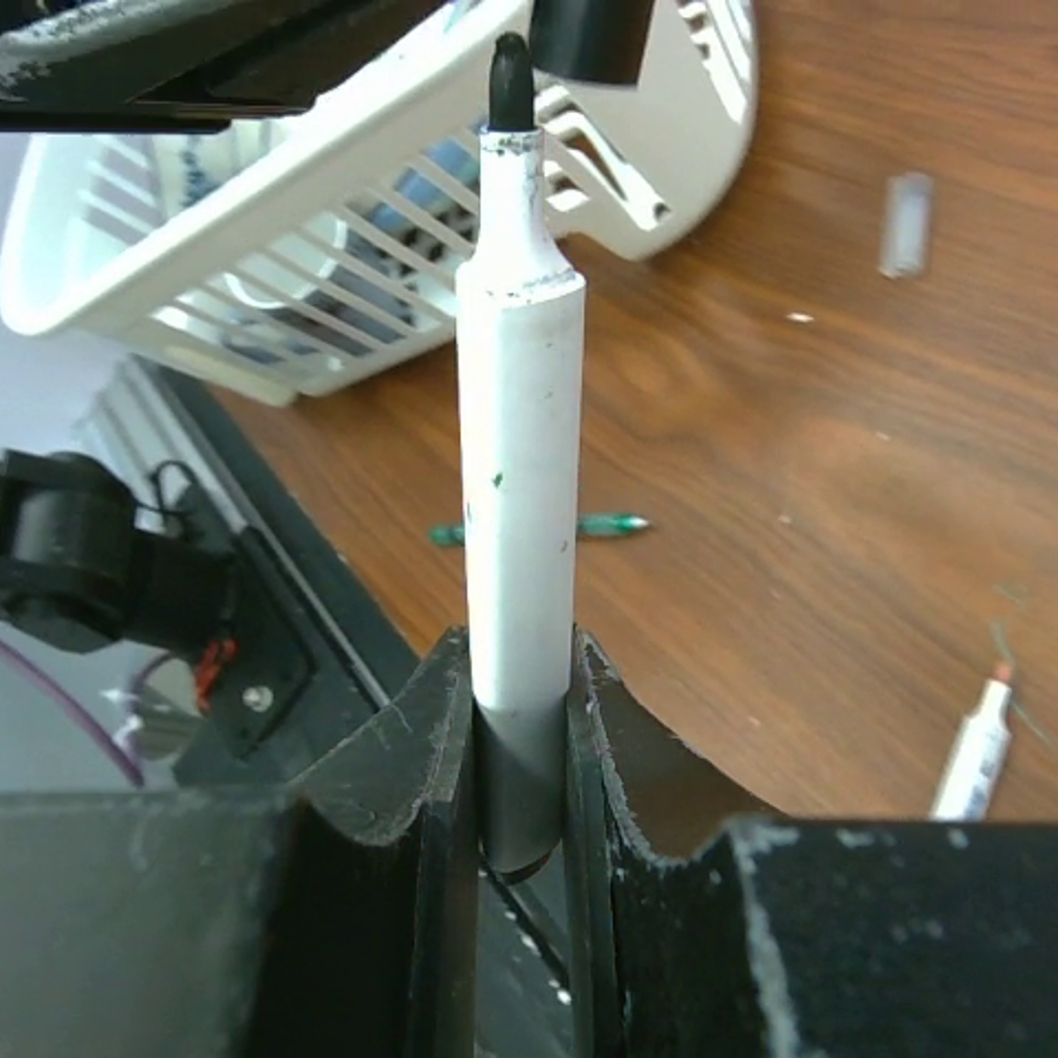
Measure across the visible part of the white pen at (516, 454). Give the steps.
True span ≈ 1.2 cm
Endpoints: (461, 454), (578, 454)
Apparent span = 578 - 461 = 117 px
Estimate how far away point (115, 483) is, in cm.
44.3
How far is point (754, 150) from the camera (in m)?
0.400
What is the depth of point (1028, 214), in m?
0.317
